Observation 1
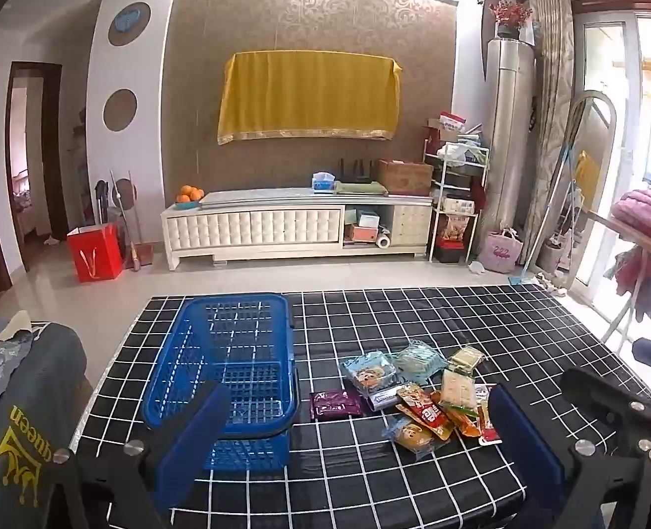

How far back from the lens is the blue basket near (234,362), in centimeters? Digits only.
51.4
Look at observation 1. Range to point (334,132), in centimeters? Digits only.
187.8
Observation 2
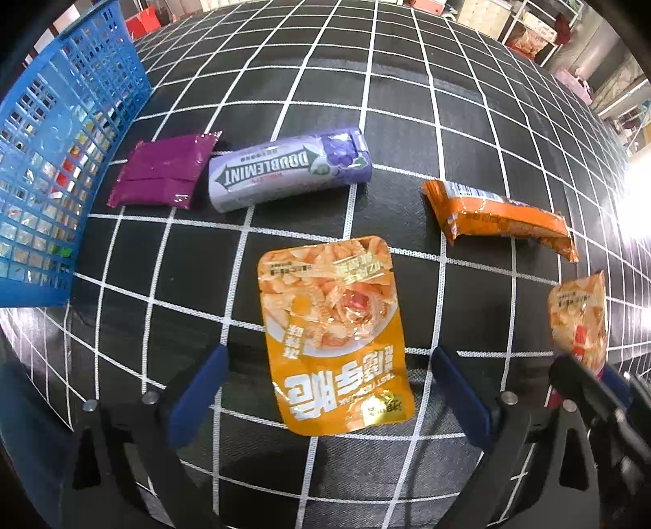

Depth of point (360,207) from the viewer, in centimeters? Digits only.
13.4
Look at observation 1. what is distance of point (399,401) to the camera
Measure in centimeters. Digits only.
42.0
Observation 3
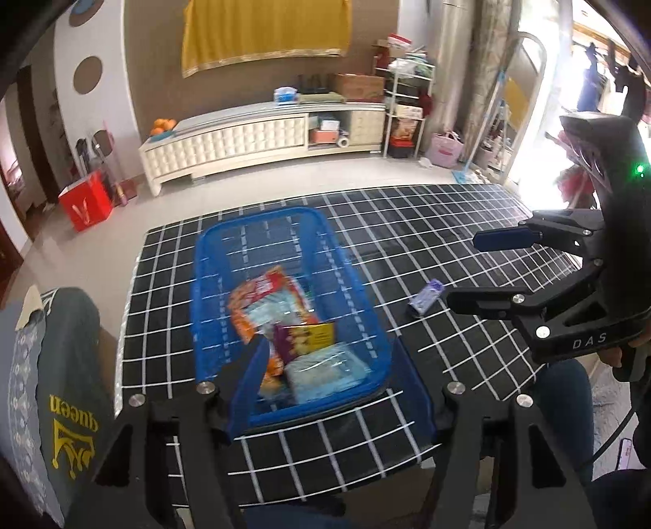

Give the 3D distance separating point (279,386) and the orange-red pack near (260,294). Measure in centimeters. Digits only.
13.0
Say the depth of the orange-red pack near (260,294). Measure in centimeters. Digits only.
33.4
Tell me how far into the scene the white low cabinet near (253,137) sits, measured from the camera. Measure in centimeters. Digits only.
138.5
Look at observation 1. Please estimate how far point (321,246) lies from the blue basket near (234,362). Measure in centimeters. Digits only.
142.0
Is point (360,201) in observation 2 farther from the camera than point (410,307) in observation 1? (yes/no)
no
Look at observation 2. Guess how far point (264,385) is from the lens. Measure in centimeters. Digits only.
11.4
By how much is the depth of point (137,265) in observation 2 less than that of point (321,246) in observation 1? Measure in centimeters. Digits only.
177.3
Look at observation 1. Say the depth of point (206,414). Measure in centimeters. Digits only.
8.9
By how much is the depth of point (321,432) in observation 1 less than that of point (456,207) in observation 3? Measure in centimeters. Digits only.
21.6
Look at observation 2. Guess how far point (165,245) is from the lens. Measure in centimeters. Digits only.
12.9
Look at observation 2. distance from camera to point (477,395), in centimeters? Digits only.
6.7
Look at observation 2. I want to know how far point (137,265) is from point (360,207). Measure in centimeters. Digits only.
14.4
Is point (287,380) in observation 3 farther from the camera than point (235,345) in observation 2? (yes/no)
yes
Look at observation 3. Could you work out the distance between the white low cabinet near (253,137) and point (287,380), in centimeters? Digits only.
155.1
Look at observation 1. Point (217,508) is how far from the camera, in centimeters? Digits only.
26.5
